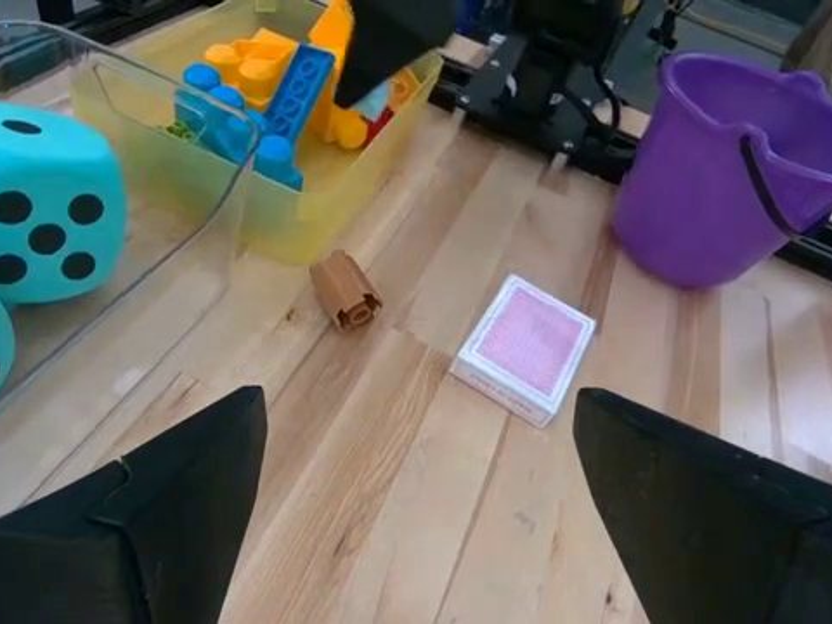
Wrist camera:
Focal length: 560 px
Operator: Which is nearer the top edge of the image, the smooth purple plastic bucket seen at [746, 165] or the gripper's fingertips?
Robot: The smooth purple plastic bucket seen at [746, 165]
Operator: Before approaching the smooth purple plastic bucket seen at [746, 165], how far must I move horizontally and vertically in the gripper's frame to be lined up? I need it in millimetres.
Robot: 216 millimetres right; 27 millimetres up
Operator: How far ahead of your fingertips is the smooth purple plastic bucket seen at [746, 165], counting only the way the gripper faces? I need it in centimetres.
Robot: About 26 centimetres
